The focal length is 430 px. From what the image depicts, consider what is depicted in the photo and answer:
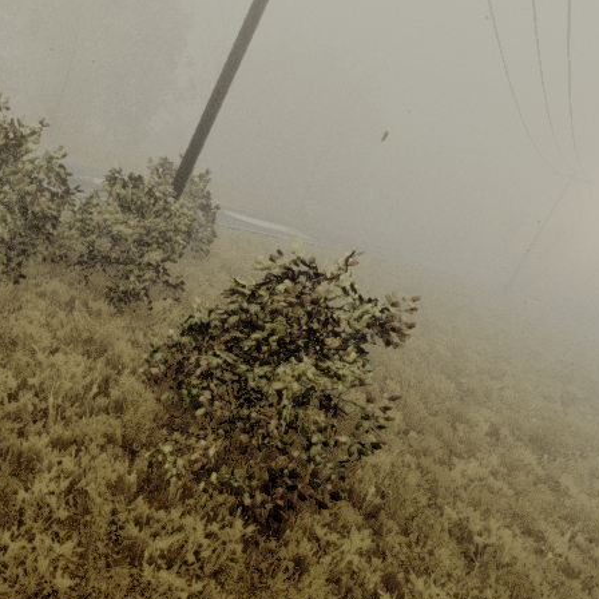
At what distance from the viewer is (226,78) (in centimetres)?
780

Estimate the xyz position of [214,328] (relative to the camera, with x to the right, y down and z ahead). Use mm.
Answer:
(-1057, 345, 5124)

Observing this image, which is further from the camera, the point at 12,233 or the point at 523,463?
the point at 523,463

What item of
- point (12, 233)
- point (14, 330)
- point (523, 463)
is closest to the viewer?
point (14, 330)

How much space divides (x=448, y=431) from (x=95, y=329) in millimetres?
6434

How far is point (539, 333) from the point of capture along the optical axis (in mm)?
26490

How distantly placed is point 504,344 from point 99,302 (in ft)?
52.5

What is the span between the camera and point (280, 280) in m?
4.51

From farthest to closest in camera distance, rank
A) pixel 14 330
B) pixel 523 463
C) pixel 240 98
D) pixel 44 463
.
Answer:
1. pixel 240 98
2. pixel 523 463
3. pixel 14 330
4. pixel 44 463

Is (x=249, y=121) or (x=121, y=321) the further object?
(x=249, y=121)

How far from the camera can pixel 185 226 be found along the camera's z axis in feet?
26.3

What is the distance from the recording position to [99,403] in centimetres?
520

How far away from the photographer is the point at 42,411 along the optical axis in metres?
4.93

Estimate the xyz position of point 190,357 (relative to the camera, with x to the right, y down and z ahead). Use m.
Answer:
(-1.39, 0.73, 5.26)

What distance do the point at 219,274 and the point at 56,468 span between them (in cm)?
841

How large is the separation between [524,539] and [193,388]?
16.9ft

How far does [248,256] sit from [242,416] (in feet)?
38.0

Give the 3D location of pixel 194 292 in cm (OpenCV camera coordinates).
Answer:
(-229, -17, 898)

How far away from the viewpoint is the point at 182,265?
11580mm

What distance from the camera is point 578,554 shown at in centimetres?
669

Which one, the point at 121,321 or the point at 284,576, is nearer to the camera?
the point at 284,576
